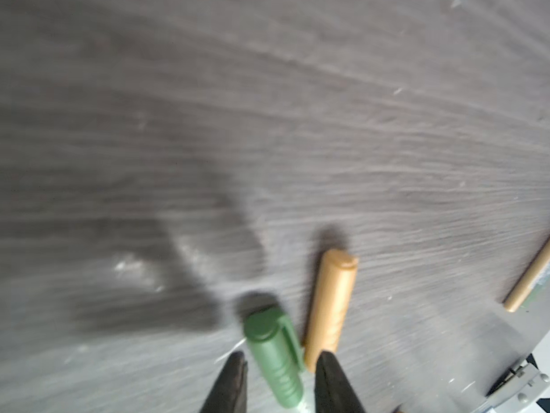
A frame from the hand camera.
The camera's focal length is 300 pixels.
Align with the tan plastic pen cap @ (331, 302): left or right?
Right.

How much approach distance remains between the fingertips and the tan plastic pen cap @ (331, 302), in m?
0.02 m.

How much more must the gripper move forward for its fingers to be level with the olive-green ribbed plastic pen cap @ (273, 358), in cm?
1 cm.

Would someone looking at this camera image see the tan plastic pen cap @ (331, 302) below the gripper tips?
No.

